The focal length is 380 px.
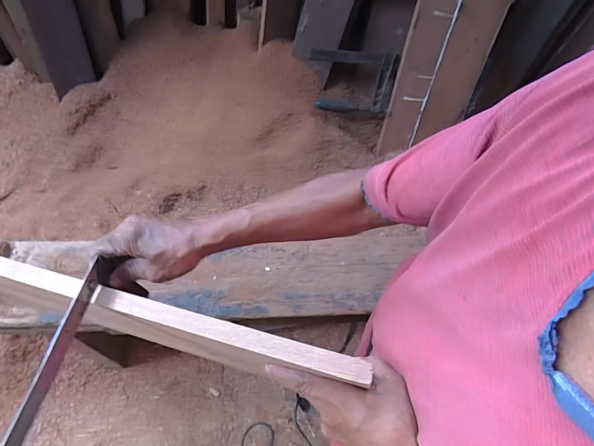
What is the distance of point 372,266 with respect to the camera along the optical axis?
827 millimetres

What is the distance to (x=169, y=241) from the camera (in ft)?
1.373

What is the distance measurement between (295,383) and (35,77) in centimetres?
125.5

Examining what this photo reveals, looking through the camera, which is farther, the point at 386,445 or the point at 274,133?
the point at 274,133

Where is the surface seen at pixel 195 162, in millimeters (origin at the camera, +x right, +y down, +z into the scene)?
(-287, -168, 1051)

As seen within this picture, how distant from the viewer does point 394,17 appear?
38.94 inches

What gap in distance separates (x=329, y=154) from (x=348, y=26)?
34.2 cm

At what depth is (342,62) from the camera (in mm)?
1031

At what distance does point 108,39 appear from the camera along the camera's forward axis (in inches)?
40.81

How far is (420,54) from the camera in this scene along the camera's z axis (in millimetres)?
1008

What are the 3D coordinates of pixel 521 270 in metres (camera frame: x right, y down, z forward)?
(0.144, 0.031, 0.246)

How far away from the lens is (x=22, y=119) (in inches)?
44.26

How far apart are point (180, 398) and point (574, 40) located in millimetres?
1718

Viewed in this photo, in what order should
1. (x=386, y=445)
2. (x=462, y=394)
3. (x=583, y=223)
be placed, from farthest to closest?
(x=386, y=445)
(x=462, y=394)
(x=583, y=223)

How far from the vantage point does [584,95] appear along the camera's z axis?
0.230 metres

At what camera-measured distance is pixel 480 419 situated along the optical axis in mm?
250

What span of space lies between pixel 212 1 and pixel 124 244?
3.007 feet

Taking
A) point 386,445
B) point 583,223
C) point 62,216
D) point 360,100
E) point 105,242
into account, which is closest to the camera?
point 583,223

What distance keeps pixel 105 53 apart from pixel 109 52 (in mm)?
12

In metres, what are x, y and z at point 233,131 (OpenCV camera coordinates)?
(-0.183, -0.258, 1.071)

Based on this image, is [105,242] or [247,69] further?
[247,69]

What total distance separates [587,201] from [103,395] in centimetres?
145.3
